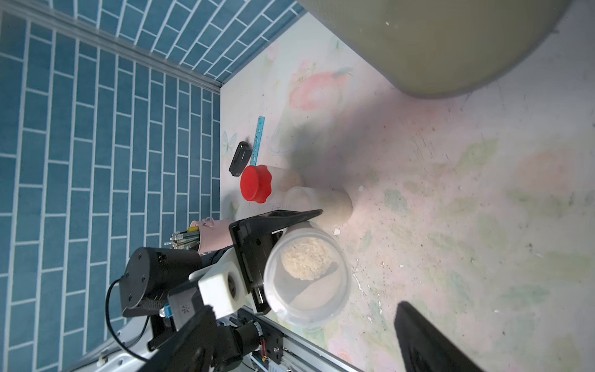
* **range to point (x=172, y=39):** 61 centimeters.
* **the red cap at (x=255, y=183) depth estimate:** 40 centimeters.
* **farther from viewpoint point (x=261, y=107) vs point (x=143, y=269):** Point (x=261, y=107).
